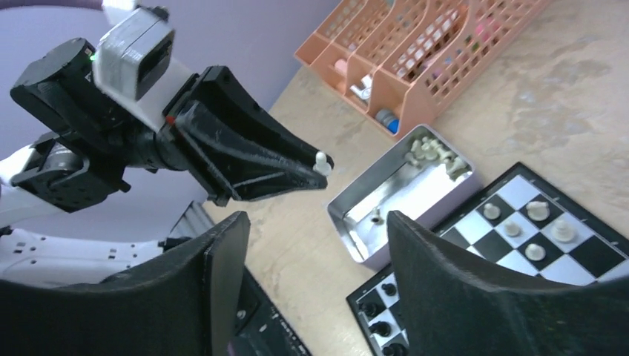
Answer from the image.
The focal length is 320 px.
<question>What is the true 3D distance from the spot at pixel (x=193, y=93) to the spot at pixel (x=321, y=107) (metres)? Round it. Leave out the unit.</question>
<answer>0.47</answer>
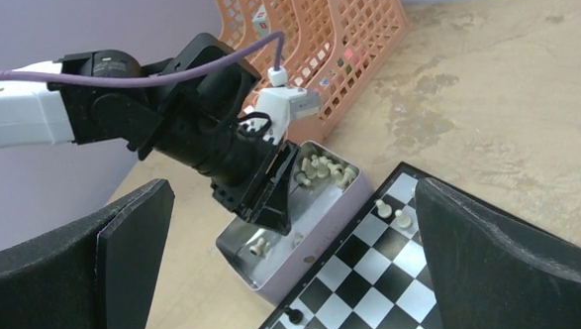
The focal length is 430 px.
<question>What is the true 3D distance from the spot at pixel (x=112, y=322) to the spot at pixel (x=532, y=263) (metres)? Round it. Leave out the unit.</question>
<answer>0.09</answer>
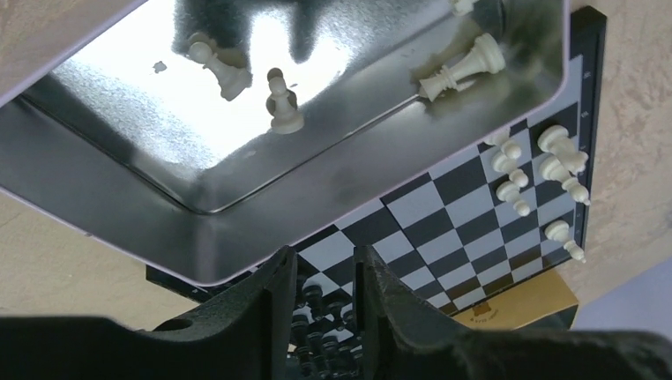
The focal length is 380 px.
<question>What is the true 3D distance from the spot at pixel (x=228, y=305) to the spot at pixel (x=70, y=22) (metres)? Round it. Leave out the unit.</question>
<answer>0.10</answer>
